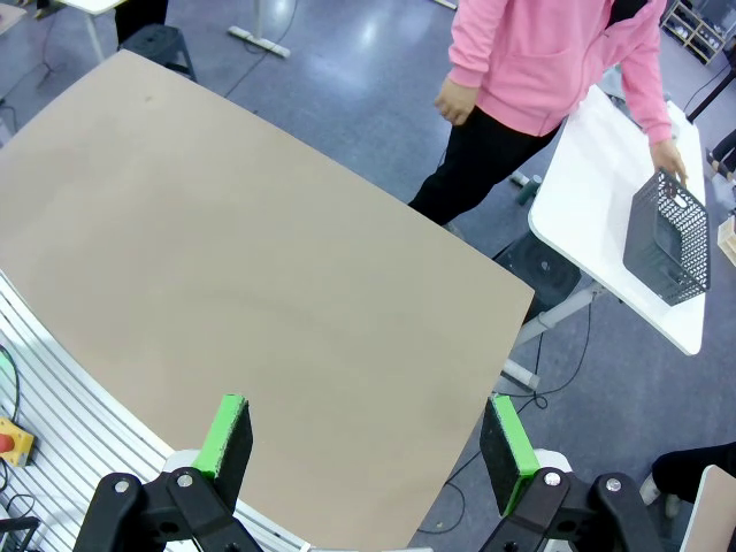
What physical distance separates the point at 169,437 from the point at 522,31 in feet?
3.327

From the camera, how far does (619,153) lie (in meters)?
1.047

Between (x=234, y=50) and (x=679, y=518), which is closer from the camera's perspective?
(x=679, y=518)

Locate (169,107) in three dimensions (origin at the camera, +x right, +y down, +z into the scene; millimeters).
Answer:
(-449, -399, 800)

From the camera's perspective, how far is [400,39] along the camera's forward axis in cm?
245.7

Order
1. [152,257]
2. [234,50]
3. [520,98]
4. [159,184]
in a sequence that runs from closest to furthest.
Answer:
1. [152,257]
2. [159,184]
3. [520,98]
4. [234,50]

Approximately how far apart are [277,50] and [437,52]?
105.9 cm

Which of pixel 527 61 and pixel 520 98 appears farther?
pixel 520 98

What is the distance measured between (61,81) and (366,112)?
1.982m

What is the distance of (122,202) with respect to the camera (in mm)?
689

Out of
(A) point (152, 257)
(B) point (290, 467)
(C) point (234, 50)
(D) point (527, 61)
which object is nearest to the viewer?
(B) point (290, 467)

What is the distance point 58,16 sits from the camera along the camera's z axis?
6.962 feet

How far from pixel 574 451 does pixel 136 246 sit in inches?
70.08

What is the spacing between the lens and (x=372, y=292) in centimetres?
71.5

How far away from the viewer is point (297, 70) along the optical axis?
7.055 ft

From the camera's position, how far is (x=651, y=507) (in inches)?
58.97

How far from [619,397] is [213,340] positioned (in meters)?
1.867

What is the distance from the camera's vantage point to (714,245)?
235.6 cm

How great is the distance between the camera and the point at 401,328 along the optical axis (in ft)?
2.293

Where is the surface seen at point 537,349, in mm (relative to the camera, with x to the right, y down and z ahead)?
(740, 281, 1736)

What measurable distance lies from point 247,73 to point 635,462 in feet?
9.478

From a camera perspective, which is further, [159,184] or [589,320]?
[589,320]

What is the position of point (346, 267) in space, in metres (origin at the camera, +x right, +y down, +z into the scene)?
(-0.041, -0.032, 0.724)
